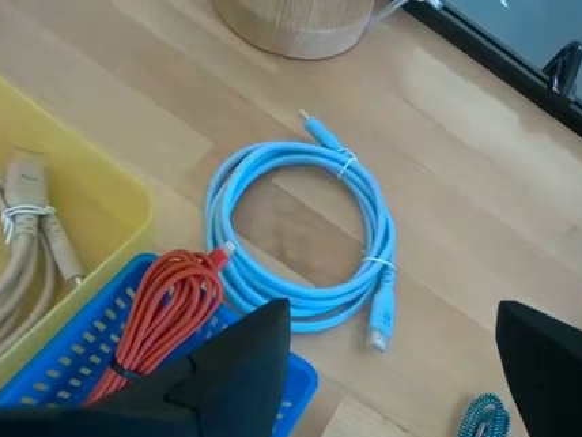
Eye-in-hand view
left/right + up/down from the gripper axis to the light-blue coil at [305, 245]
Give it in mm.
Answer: 48 left and 56 down
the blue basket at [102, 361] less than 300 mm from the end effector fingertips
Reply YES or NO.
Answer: YES.
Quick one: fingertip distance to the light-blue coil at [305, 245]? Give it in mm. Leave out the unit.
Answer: 212
